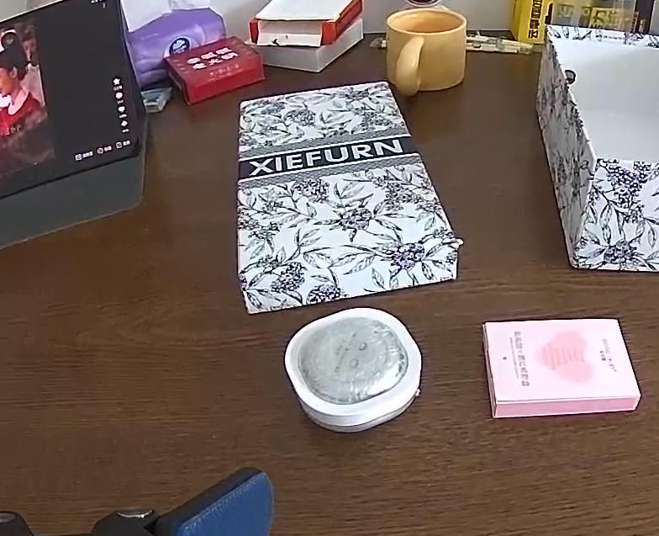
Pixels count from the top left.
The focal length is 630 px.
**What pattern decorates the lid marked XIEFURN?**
Leaves and purple flower or berry clusters

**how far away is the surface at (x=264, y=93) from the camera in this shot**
728 millimetres

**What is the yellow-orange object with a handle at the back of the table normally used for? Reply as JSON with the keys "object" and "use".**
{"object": "mug", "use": "holding drinks"}

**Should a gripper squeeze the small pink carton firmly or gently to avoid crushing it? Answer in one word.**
Gently

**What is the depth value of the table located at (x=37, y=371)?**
443 millimetres

